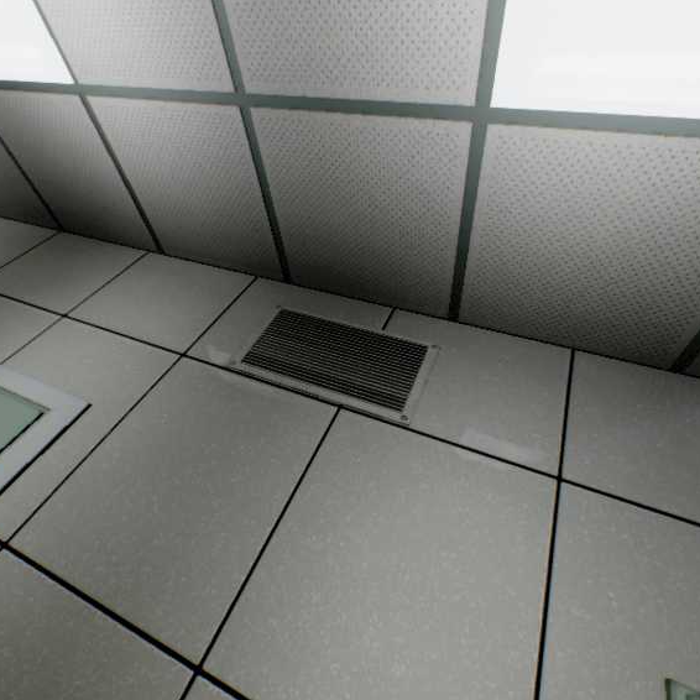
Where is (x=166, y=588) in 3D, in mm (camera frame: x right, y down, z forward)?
(-620, 805, 1368)

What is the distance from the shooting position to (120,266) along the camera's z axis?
2.72 m

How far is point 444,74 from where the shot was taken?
4.28 ft

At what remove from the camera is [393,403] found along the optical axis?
1.76 m

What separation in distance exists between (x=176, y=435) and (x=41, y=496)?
0.54 metres

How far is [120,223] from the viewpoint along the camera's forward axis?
2692 millimetres

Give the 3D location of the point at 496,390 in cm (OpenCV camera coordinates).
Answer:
(66, 18, 178)

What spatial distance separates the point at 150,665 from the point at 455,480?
1.15 m

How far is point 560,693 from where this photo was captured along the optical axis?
43.0 inches

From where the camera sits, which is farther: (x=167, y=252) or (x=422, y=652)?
(x=167, y=252)

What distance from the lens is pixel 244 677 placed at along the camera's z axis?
3.90 feet

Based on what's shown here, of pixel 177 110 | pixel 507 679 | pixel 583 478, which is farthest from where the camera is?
pixel 177 110

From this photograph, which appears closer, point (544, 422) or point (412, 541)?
point (412, 541)

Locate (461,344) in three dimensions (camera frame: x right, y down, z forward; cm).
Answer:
(57, -3, 198)

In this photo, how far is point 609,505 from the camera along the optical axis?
1404mm

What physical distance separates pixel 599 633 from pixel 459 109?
1.74 metres

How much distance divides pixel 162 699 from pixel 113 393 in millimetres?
1283

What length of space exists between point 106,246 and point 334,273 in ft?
6.11

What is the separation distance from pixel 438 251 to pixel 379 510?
114cm

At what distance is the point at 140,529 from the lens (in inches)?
59.4

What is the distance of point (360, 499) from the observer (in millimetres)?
1506

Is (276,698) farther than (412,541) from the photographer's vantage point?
No

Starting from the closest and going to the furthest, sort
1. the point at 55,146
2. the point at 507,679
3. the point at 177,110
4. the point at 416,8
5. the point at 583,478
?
1. the point at 507,679
2. the point at 416,8
3. the point at 583,478
4. the point at 177,110
5. the point at 55,146
